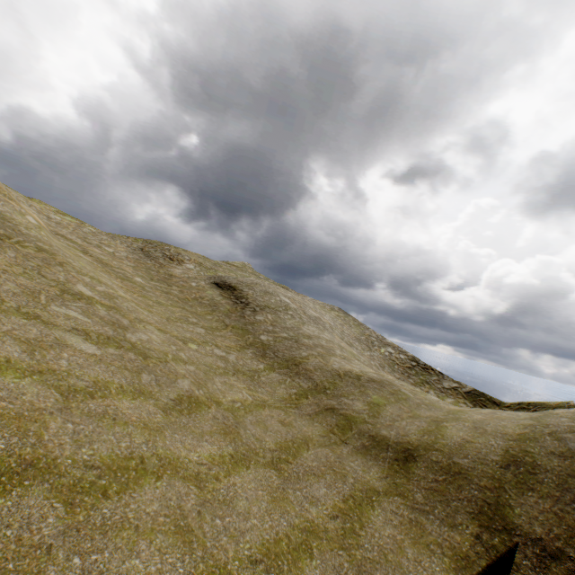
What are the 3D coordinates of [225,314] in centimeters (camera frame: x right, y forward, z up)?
(-543, 2498, -238)

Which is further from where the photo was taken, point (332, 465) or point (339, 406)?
point (339, 406)

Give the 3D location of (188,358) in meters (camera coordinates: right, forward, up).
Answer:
(-5.10, 14.77, -3.67)

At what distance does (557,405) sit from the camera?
95.2 ft

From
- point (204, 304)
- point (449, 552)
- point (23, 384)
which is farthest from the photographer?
point (204, 304)

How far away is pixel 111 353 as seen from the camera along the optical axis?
37.0 ft

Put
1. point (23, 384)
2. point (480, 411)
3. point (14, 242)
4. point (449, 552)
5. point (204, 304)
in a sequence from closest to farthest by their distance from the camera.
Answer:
point (23, 384) → point (449, 552) → point (14, 242) → point (480, 411) → point (204, 304)

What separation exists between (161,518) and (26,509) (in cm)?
258

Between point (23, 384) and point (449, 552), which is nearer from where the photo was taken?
point (23, 384)

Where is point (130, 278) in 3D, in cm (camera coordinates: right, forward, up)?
(-1320, 2420, 79)

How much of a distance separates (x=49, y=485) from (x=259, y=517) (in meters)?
4.97

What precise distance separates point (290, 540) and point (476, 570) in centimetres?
511

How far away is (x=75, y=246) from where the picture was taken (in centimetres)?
2372

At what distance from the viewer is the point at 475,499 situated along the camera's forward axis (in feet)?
31.4

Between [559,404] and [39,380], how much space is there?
4135cm

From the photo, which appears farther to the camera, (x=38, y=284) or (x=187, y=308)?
(x=187, y=308)

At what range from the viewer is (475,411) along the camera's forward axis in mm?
16000

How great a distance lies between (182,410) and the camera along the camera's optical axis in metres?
10.9

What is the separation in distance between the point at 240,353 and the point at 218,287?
48.3 feet

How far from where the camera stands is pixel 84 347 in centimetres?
1056

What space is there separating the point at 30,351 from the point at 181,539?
6.91 meters

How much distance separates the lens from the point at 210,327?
21844 mm

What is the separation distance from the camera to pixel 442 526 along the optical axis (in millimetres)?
8812
